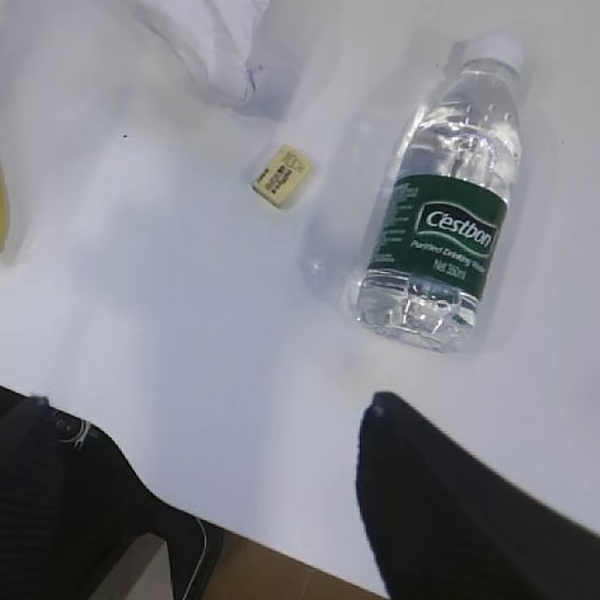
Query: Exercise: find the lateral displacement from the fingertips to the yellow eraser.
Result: Should be 55mm right.
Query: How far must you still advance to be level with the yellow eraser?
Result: About 265mm.
